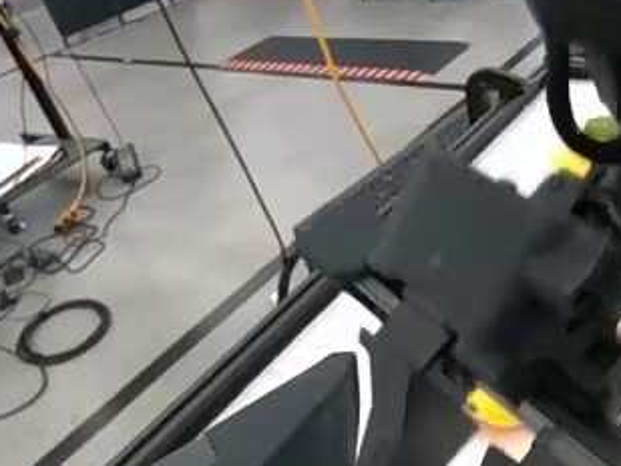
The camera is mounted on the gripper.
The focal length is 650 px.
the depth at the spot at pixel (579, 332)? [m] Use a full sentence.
The range from the camera to the spot at pixel (579, 332) is 0.146 m.
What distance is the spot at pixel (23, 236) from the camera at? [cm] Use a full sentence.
The camera sees the spot at pixel (23, 236) at a depth of 273.6 cm.
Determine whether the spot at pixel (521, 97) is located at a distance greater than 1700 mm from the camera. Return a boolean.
false
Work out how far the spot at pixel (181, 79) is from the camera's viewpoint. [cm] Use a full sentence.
From where the picture was taken, the spot at pixel (181, 79) is about 389.5 cm away.
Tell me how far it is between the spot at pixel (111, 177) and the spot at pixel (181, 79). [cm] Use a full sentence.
The distance of the spot at pixel (111, 177) from the spot at pixel (181, 79) is about 108.8 cm.
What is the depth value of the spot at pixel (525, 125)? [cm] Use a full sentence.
Measured from the camera, the spot at pixel (525, 125) is 67.4 cm away.
